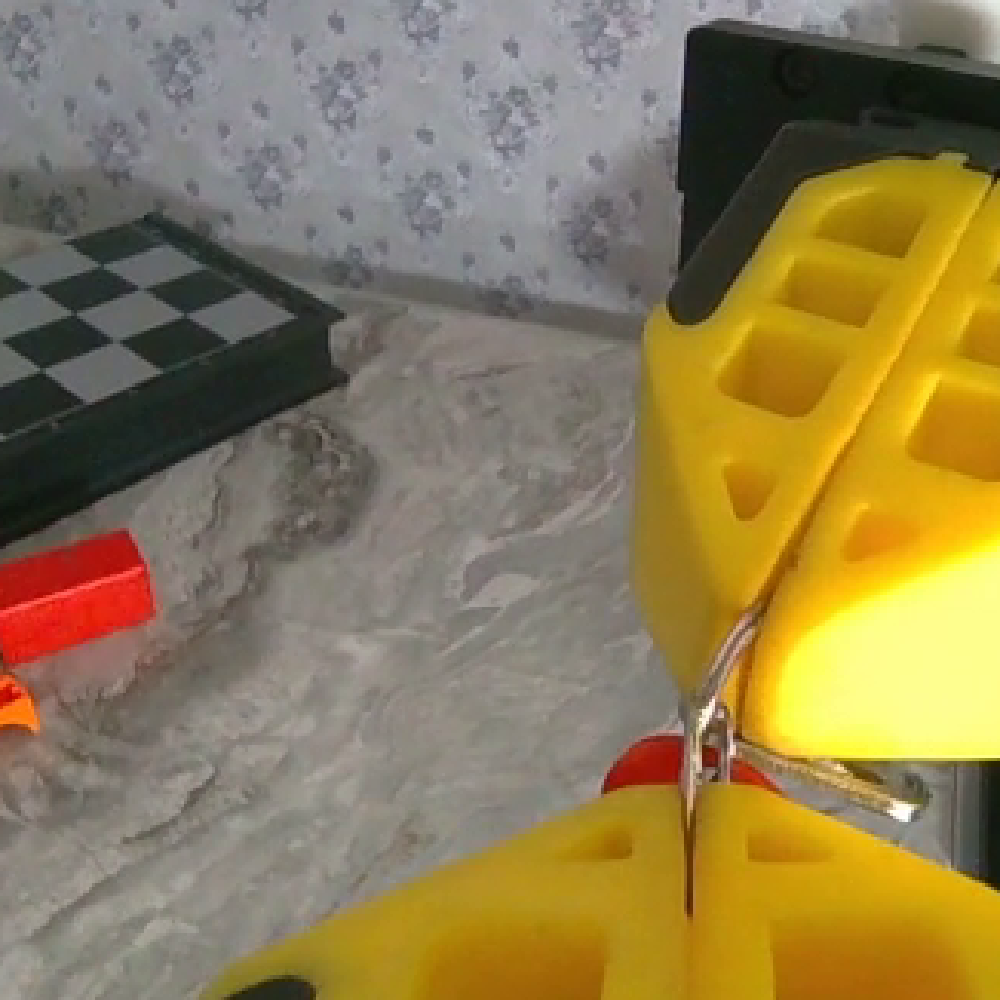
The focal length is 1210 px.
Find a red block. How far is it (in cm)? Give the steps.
Position in the image: (84, 590)
Opposite edges: (54, 551), (82, 642)
Size in pixels = sqrt((82 - 54)^2 + (642 - 551)^2) = 95 px
Real size ≈ 3.9 cm
Depth = focal length * real size / size in pixels = 1210 * 3.9 / 95 = 49.7 cm
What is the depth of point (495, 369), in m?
0.693
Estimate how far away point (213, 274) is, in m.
0.673
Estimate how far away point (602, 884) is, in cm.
7.4
